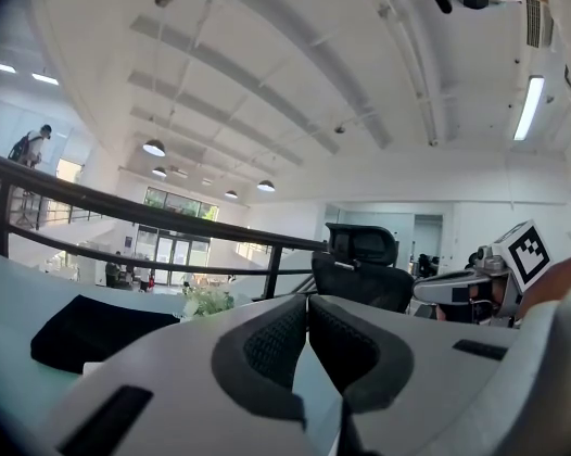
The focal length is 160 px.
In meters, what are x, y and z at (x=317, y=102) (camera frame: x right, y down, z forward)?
(0.623, -2.659, 2.857)

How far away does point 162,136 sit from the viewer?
4359 mm

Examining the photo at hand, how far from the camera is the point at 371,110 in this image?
2526mm

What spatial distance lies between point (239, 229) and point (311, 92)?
10.928ft

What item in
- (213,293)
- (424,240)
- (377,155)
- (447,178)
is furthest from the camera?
(424,240)

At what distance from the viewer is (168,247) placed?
6348mm

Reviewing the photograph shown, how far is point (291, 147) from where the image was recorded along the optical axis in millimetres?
4807

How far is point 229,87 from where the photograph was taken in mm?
2781

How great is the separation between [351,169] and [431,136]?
7.144 ft

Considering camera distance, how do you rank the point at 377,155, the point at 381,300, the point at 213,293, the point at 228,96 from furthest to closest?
the point at 377,155 > the point at 228,96 > the point at 381,300 > the point at 213,293

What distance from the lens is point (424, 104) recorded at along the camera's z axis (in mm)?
1656

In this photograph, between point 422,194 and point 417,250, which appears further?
point 417,250

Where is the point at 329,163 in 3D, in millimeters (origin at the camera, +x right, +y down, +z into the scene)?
(1333, -1993, 4670)

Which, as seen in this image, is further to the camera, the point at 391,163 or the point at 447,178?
the point at 391,163

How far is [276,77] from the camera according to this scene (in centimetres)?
243.1

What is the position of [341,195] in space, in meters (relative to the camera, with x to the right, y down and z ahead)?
(1.513, -0.867, 4.211)

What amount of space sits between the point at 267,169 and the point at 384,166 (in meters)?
4.318

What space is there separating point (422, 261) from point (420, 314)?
490.4 centimetres

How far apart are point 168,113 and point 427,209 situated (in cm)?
789.8

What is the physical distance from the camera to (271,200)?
21.167ft

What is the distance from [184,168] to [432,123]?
7.579 m

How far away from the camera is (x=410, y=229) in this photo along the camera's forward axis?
13.639 feet

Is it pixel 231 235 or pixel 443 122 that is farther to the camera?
pixel 443 122
